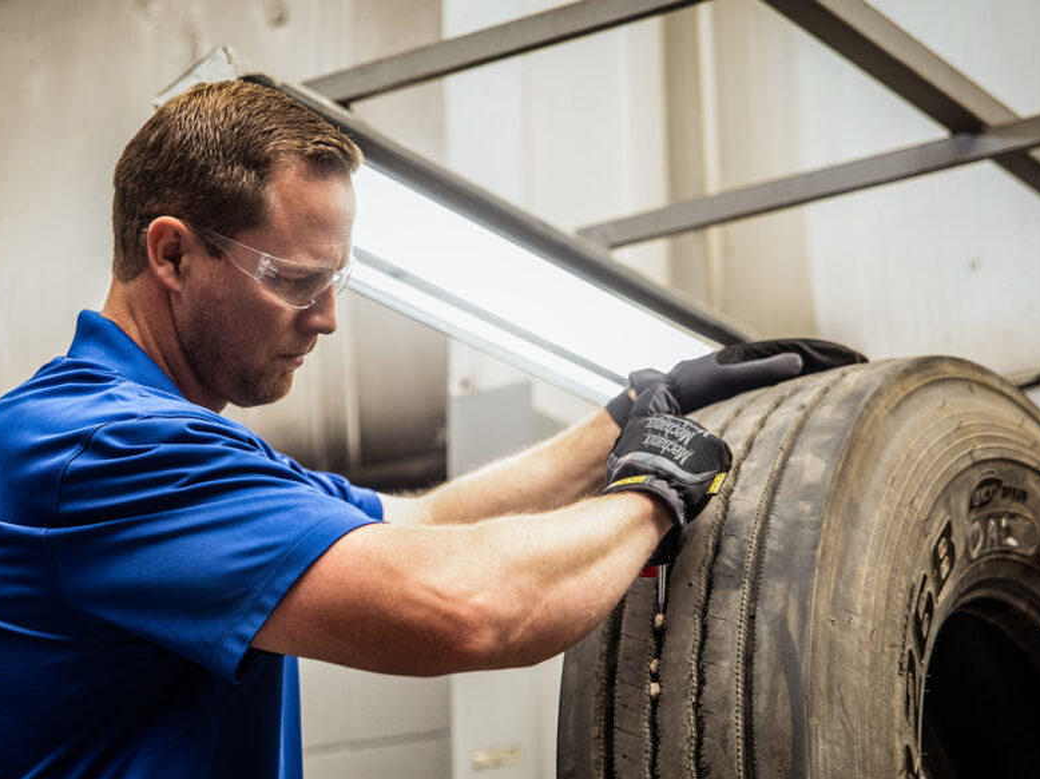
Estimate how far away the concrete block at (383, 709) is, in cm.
323.2
